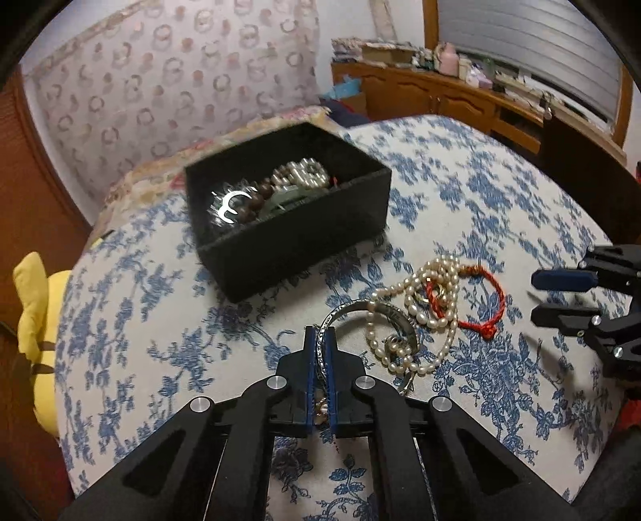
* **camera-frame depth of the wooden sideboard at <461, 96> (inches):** 36
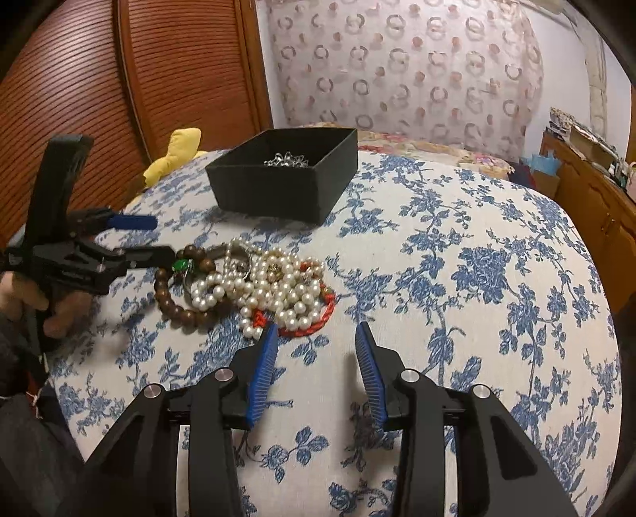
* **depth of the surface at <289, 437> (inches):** 4
